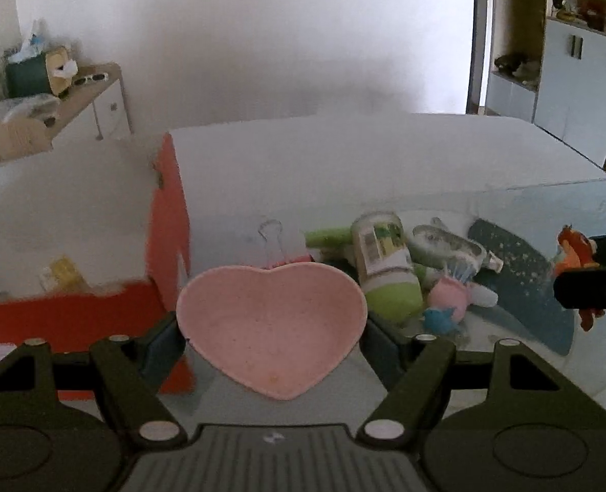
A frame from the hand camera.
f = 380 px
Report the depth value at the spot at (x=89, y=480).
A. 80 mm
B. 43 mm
B
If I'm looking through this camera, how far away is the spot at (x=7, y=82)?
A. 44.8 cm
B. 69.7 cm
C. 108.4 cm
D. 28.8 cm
B
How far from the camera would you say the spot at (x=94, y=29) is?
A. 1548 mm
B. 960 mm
B
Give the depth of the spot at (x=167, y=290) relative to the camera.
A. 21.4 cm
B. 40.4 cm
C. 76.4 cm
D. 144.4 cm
A
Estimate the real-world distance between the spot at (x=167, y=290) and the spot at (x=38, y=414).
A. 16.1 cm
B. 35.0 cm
A
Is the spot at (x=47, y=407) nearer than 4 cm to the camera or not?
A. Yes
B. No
B
